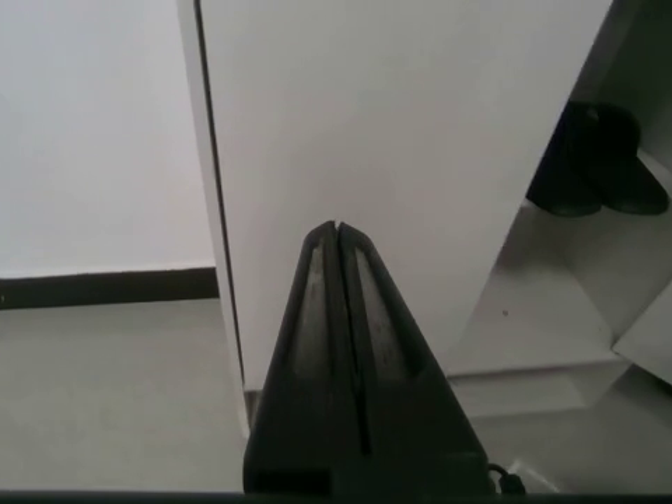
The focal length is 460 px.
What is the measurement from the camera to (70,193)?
25.83 inches

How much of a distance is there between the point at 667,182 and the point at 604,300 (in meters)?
0.201

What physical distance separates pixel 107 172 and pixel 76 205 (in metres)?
0.081

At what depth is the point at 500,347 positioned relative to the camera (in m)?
0.656

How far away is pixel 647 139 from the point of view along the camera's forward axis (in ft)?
2.007

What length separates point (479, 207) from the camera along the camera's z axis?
40.5 cm

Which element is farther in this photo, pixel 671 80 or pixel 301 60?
pixel 671 80

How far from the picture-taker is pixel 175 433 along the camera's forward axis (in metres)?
0.670

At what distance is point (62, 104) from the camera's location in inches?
22.41

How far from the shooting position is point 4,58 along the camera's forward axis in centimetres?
52.3

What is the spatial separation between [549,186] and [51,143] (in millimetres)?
629

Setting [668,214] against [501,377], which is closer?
[668,214]

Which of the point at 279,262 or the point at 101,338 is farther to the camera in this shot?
the point at 101,338

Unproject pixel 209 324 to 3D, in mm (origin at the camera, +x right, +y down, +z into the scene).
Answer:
(-226, 128, 801)

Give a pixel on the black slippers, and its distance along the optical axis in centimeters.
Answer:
(594, 167), 53.7 centimeters

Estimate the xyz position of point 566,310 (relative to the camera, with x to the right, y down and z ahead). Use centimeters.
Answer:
(34.1, 8.7, 70.9)

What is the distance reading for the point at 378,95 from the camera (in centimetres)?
31.1

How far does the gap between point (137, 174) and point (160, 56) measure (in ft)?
0.587
